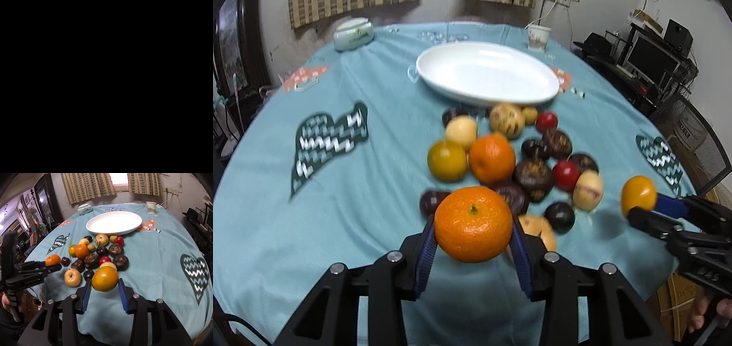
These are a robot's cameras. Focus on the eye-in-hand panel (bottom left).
1. closer to camera: the yellow-orange fruit at 105,278 or the empty white oval plate at 114,224? Tell me briefly.
Closer: the yellow-orange fruit
2. Farther one, the paper cup at 151,207 or the lidded ceramic jar at 84,209? Tell me briefly.
The lidded ceramic jar is further away.
3. Not the length, the width: how wide is the yellow-orange fruit at 105,278? I need it in metres. No need to be exact. Tell me briefly.
Best guess: 0.04 metres.
4. What distance separates the teal patterned tablecloth at 159,255 from the camera? I need it in metres. No need to be exact. Tell me briefly.
The depth is 0.19 metres.
